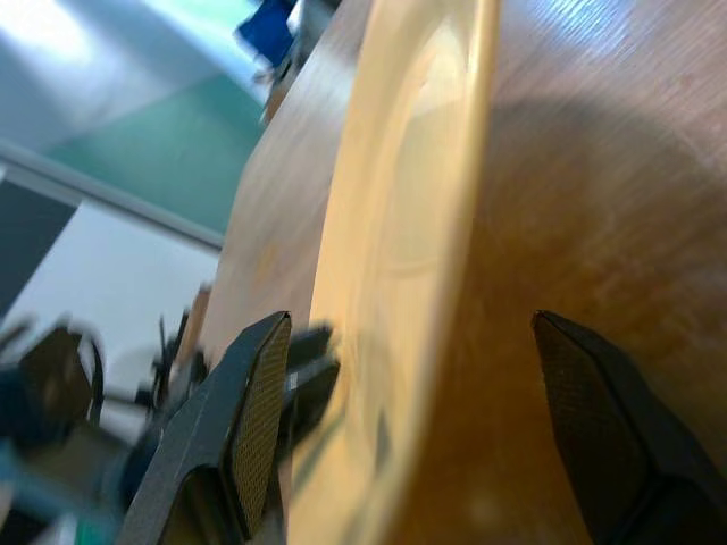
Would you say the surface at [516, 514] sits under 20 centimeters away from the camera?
yep

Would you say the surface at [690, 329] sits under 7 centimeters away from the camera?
nope

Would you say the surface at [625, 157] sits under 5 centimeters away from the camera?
nope

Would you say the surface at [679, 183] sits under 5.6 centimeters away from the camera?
nope

